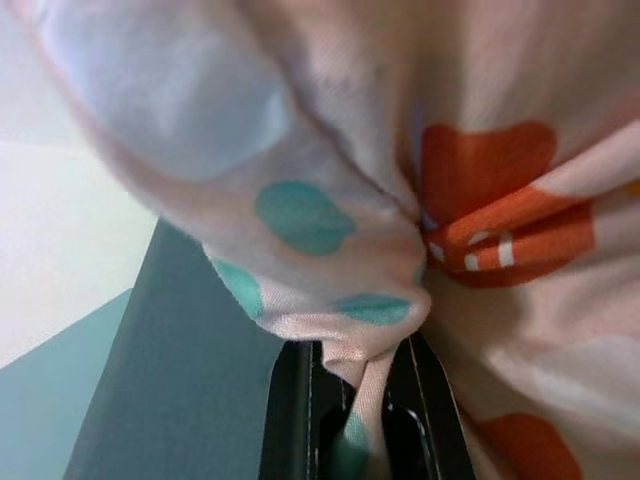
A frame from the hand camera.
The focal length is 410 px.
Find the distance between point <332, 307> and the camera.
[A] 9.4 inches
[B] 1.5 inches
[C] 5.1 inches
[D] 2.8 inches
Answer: D
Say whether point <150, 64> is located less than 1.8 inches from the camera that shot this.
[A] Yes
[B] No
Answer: B
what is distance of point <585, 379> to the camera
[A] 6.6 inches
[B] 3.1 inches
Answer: B
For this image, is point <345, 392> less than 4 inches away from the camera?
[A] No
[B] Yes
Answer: B
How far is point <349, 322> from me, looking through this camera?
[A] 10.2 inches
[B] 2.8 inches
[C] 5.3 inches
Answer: B
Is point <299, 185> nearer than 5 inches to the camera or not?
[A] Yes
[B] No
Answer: A
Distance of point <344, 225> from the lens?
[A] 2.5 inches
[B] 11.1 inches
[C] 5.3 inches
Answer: A
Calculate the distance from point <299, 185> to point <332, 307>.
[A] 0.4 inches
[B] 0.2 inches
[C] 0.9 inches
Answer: C
